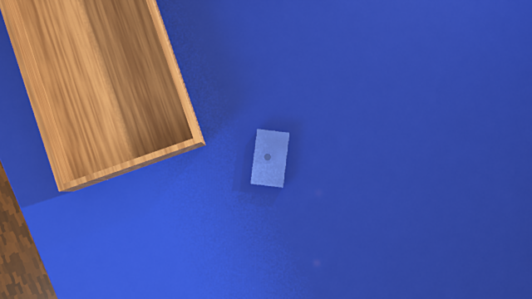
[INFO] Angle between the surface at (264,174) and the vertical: 90 degrees
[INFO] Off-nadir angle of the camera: 4 degrees
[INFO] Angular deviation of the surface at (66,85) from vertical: 90 degrees
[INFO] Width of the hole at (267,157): 0.9 centimetres
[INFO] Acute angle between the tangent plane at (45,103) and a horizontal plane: 89 degrees
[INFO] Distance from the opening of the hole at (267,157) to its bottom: 0.4 centimetres
